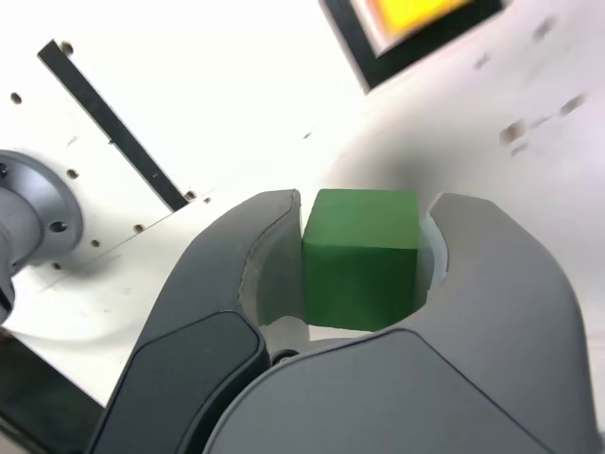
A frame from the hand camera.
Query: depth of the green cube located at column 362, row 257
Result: 11.0 cm
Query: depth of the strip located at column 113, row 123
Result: 28.8 cm
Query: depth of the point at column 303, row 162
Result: 28.9 cm
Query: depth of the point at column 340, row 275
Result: 11.4 cm
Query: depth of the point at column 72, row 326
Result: 41.2 cm
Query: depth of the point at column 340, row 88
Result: 25.9 cm
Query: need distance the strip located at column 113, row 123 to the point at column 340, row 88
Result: 17.8 cm
